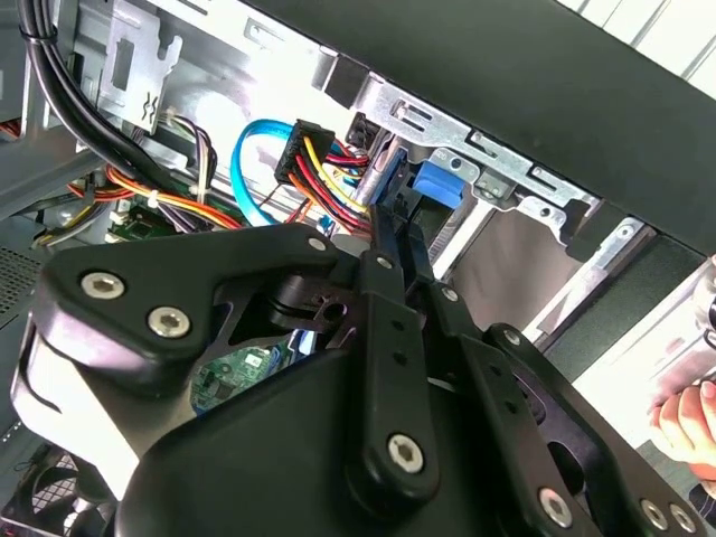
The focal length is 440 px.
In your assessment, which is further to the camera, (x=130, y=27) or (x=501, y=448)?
(x=130, y=27)

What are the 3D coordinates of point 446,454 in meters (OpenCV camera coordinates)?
(0.016, 0.033, 0.077)

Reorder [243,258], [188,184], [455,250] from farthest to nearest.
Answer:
[188,184]
[455,250]
[243,258]

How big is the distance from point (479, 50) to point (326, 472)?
0.351 ft

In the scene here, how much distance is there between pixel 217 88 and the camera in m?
0.29

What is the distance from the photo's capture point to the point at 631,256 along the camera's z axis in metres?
0.14

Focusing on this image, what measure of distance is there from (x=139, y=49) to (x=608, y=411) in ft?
1.53

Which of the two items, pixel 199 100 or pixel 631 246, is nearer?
pixel 631 246

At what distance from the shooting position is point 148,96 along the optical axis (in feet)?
0.80

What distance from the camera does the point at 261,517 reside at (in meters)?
0.06

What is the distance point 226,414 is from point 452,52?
0.339 ft

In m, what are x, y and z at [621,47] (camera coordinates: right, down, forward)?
(0.067, -0.056, 0.112)

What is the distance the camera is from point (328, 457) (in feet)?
0.22

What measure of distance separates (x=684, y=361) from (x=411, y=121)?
14.83 inches

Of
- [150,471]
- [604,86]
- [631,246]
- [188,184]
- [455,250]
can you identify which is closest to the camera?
[150,471]

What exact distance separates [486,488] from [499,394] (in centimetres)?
1.9

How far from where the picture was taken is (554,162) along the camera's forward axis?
5.03 inches

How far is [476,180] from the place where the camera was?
15.0 cm

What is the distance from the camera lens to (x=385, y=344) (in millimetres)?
86

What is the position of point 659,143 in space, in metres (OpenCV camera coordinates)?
(0.084, -0.034, 0.122)

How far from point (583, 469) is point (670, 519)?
0.02m

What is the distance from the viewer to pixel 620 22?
0.26 meters

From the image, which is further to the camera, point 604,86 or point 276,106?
point 276,106
